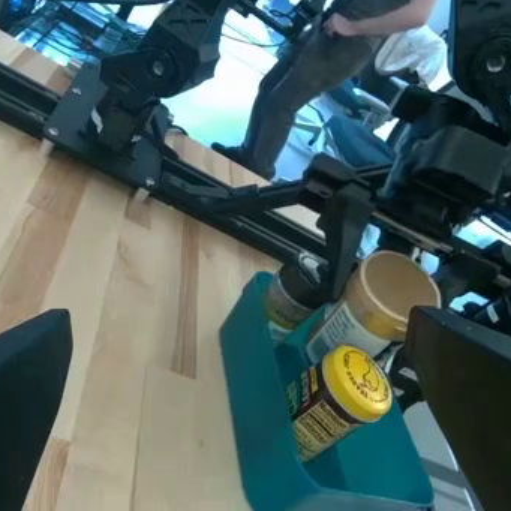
- the can seen at 339,396 real width (millimeters): 46
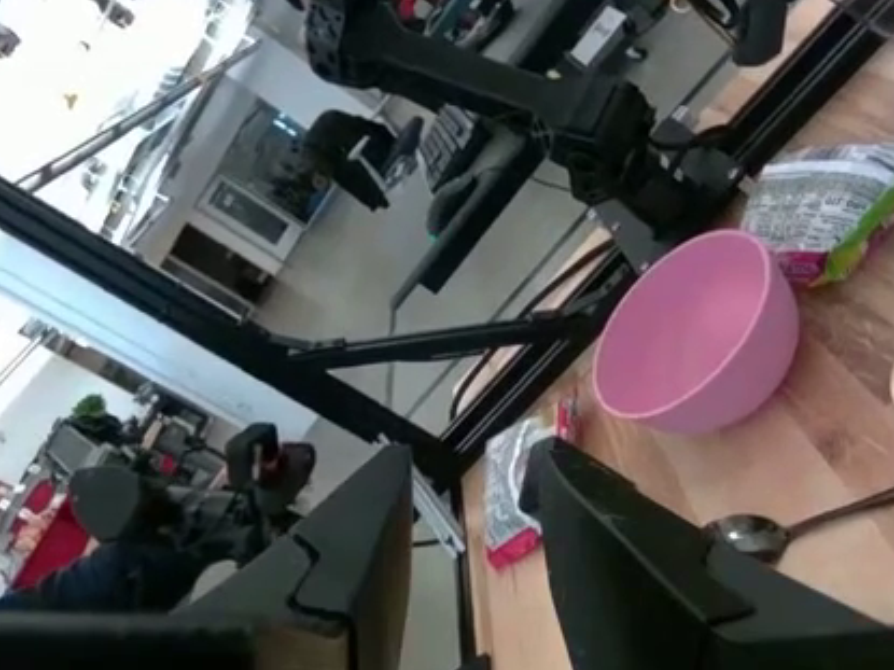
- the pink bowl seen at 699,341 real width (millimeters): 142
